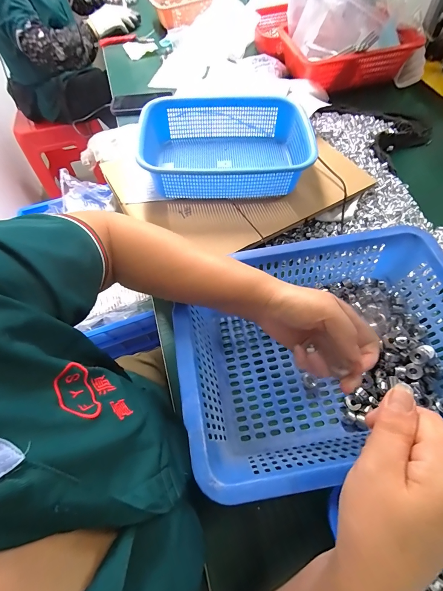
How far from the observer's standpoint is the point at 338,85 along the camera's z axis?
2.279 ft

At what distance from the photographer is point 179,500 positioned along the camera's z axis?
0.234 m

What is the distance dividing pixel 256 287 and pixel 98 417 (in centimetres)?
18.4

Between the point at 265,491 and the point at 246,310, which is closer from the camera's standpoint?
the point at 265,491

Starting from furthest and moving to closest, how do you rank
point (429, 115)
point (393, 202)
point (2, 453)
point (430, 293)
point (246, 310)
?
1. point (429, 115)
2. point (393, 202)
3. point (430, 293)
4. point (246, 310)
5. point (2, 453)

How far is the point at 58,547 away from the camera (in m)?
0.155

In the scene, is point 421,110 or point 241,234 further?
point 421,110

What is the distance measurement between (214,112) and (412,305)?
475mm

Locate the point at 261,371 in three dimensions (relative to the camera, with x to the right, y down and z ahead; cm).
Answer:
(5.8, 11.0, 40.6)

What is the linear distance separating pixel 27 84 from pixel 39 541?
151.6cm

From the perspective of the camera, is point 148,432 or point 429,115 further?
point 429,115

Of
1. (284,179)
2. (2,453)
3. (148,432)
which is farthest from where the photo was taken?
(284,179)

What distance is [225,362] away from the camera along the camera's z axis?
0.416 metres

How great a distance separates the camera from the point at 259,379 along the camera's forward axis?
40.2cm

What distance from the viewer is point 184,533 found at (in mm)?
226

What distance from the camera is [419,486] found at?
15.8 cm

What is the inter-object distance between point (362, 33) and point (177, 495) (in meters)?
0.952

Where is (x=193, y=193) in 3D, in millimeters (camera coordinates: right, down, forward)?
(-47, -171, 467)

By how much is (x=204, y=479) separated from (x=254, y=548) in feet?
0.481

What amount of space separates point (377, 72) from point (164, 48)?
0.623 m

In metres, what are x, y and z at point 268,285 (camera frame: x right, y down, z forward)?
(0.049, -0.010, 0.292)

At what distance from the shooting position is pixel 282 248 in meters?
0.384

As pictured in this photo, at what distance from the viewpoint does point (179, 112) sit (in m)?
0.517
